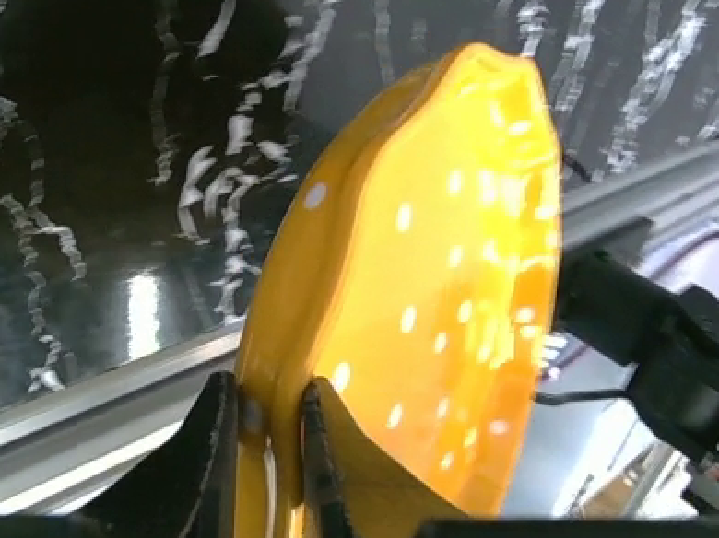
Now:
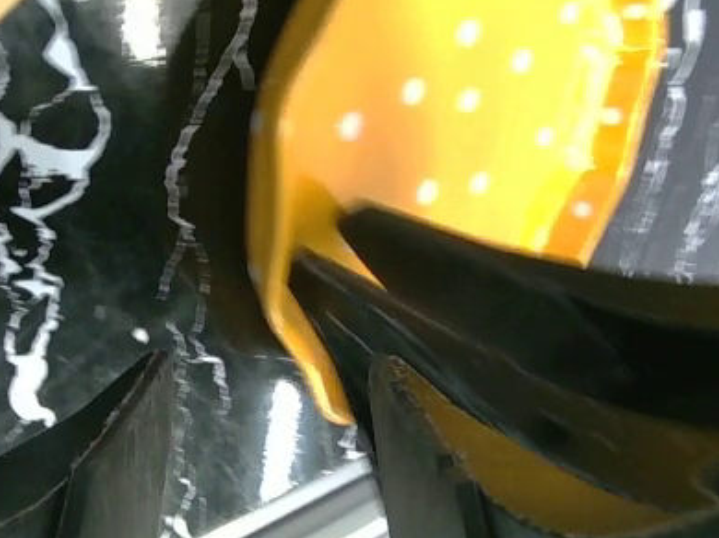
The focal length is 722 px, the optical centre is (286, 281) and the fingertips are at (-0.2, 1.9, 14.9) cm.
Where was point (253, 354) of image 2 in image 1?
[110, 226]
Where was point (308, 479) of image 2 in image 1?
[183, 341]
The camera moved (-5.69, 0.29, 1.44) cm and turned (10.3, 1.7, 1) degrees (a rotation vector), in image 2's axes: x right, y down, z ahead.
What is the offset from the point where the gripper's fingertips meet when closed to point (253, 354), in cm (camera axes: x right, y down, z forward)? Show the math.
Match in image 1: (110, 226)
Lens distortion: small
Corrected for the turn = (110, 226) rotated by (-10.3, -1.7, -1) degrees = (87, 360)
Parallax in x = 87 - 253 = -166 px
Pixels from centre = 87 - 286 = -199 px
Depth = (focal length × move right - pixels from centre × move ahead) / parallax = (722 × (-5.69) - (-199) × 1.44) / (-166) = (-4108.18 - (-286.56)) / (-166) = -3821.62 / (-166) = 23.0 cm
Right of the camera = (x - centre x) × depth / focal length = (253 - 286) × 23.0 / 722 = -1.1 cm
Down from the camera = (y - centre y) × depth / focal length = (354 - 281) × 23.0 / 722 = 2.3 cm
Offset = (right, down, depth) - fingertips = (-1.1, 2.3, 23.0) - (-0.2, 1.9, 14.9) = (-0.9, 0.4, 8.1) cm
Would closing now pinch that exact spot? no
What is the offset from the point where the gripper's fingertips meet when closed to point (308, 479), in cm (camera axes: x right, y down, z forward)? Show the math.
Match in image 1: (183, 341)
Lens distortion: small
Corrected for the turn = (183, 341) rotated by (-10.3, -1.7, -1) degrees = (160, 478)
Parallax in x = 160 - 308 = -148 px
Pixels from centre = 160 - 286 = -126 px
Depth = (focal length × move right - pixels from centre × move ahead) / parallax = (722 × (-5.69) - (-126) × 1.44) / (-148) = (-4108.18 - (-181.44)) / (-148) = -3926.74 / (-148) = 26.5 cm
Right of the camera = (x - centre x) × depth / focal length = (308 - 286) × 26.5 / 722 = 0.8 cm
Down from the camera = (y - centre y) × depth / focal length = (479 - 281) × 26.5 / 722 = 7.3 cm
Offset = (right, down, depth) - fingertips = (0.8, 7.3, 26.5) - (-0.2, 1.9, 14.9) = (1.0, 5.4, 11.6) cm
Would closing now pinch that exact spot? no
